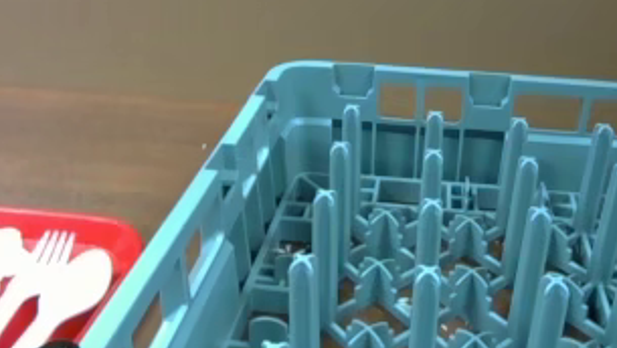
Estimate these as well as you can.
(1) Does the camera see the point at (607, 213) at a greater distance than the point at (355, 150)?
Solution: no
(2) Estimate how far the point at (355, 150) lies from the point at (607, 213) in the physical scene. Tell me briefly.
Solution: ~17.0 centimetres
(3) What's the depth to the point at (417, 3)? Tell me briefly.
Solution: 56.0 centimetres from the camera.
